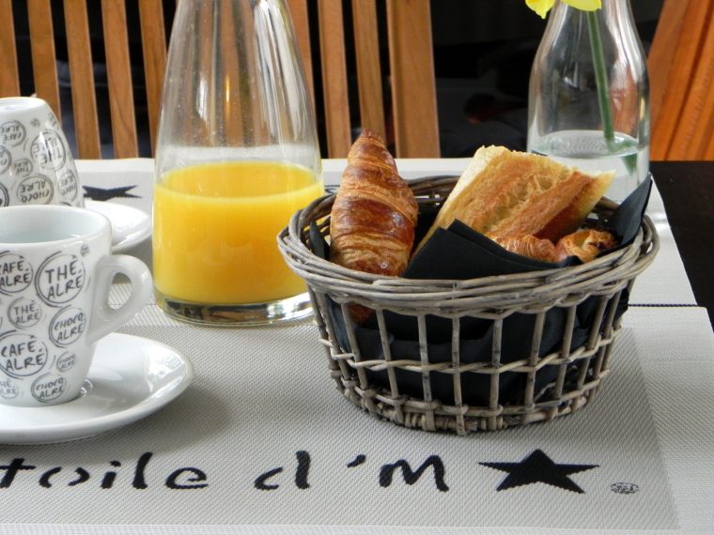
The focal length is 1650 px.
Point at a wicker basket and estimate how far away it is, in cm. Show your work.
Position in the image: (467, 304)
Opposite edges: (318, 324), (613, 338)
Apparent span = √((613 − 318)² + (338 − 324)²) = 295 px
Real span ≈ 15.9 cm
Depth = focal length × real span / apparent span = 1650 × 15.9 / 295 = 88.9 cm
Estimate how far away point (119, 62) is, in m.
1.63
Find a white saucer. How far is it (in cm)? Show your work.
Position in the image: (123, 223)
Opposite edges: (85, 199), (146, 238)
Apparent span = √((146 − 85)² + (238 − 199)²) = 72 px
Real span ≈ 5.3 cm
Depth = focal length × real span / apparent span = 1650 × 5.3 / 72 = 121.5 cm
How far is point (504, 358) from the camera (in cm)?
88.1
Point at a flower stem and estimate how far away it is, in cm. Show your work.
Position in the image: (600, 76)
Opposite edges: (591, 11), (611, 145)
Apparent span = √((611 − 591)² + (145 − 11)²) = 135 px
Real span ≈ 9.6 cm
Depth = focal length × real span / apparent span = 1650 × 9.6 / 135 = 117.3 cm
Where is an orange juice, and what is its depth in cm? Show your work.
Position in the image: (226, 231)
Opposite edges: (157, 287), (307, 169)
Apparent span = √((307 − 157)² + (287 − 169)²) = 191 px
Real span ≈ 12.4 cm
Depth = focal length × real span / apparent span = 1650 × 12.4 / 191 = 107.1 cm
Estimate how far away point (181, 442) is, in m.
0.90
